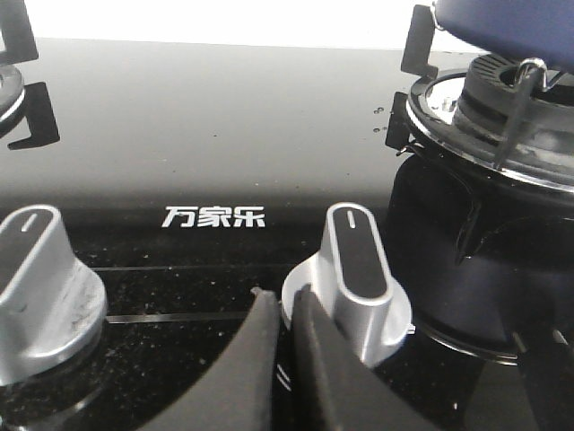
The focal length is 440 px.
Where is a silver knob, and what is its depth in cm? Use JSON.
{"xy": [52, 296], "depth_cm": 13.2}
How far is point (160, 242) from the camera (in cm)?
18.9
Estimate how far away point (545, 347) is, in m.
0.153
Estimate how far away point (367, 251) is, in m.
0.136
